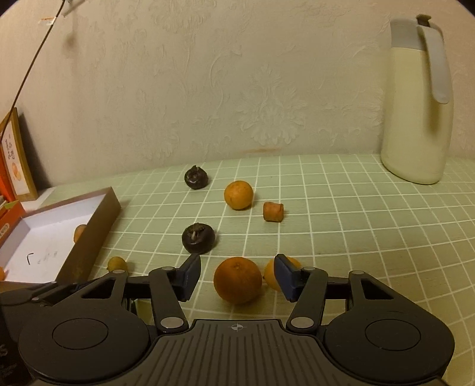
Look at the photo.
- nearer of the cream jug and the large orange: the large orange
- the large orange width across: 4.2 centimeters
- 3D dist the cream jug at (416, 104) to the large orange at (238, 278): 33.0 centimeters
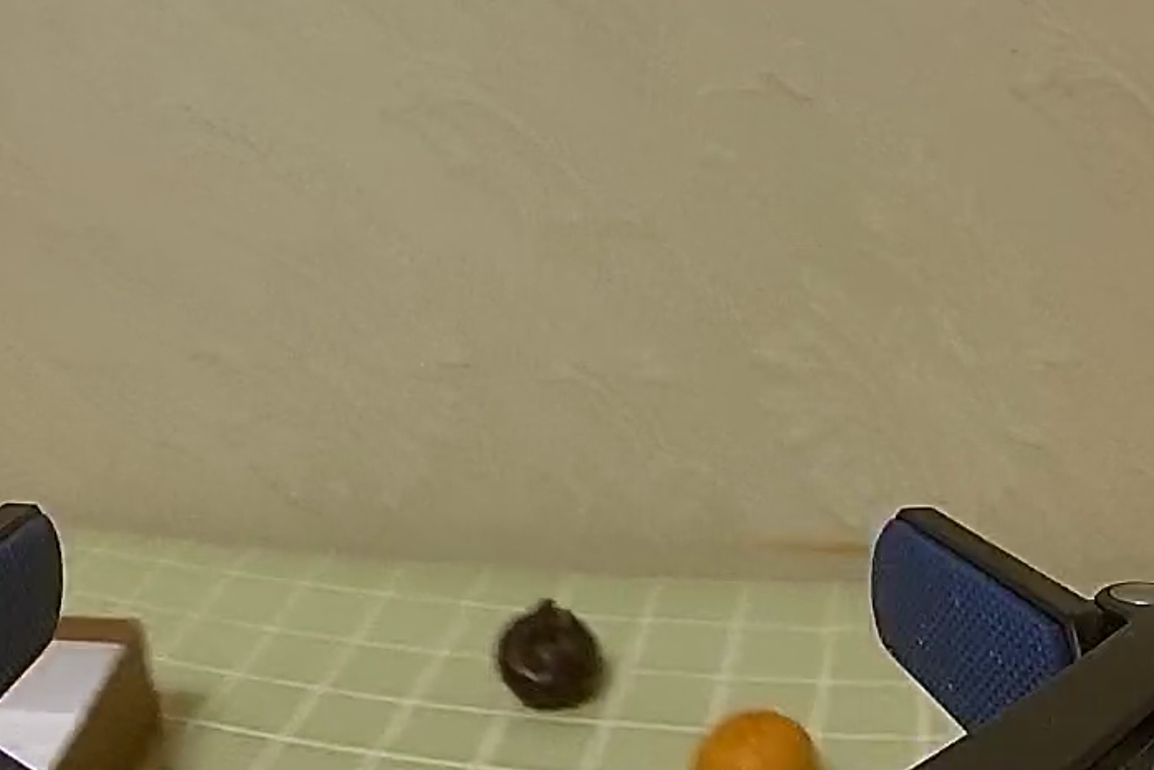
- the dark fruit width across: 3.8 centimeters
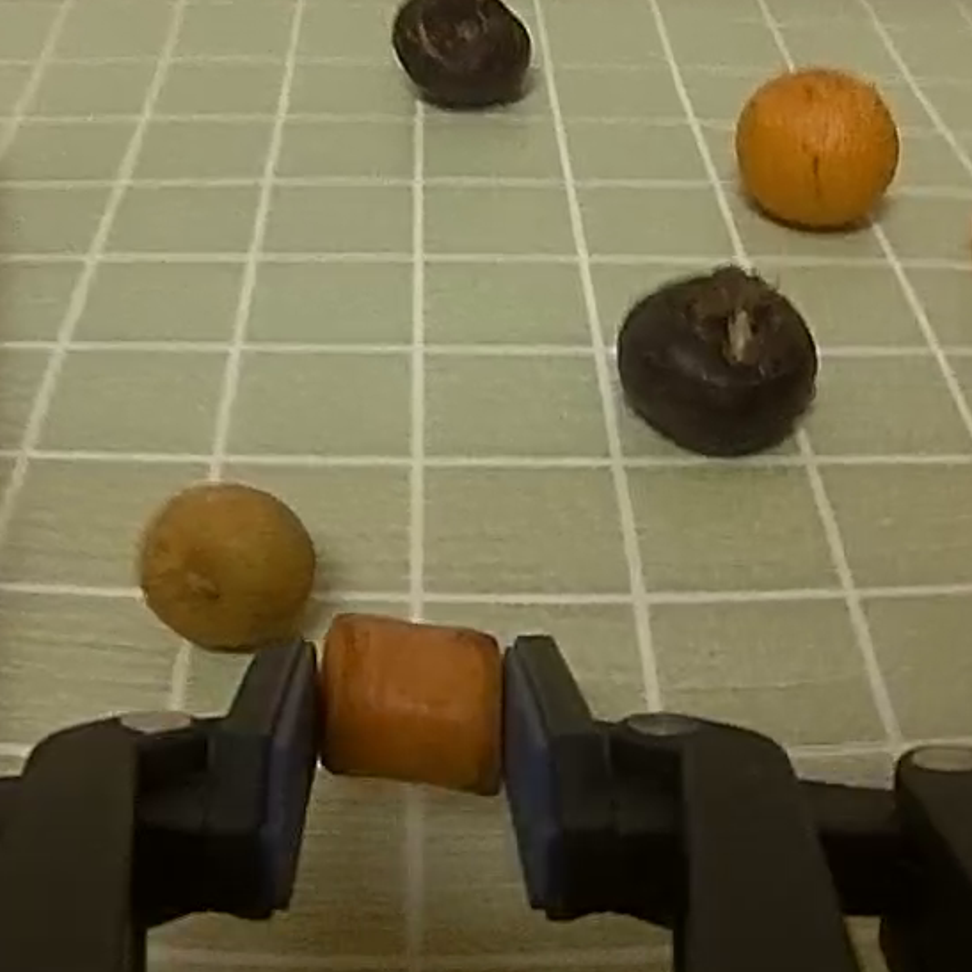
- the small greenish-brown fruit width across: 2.8 centimeters
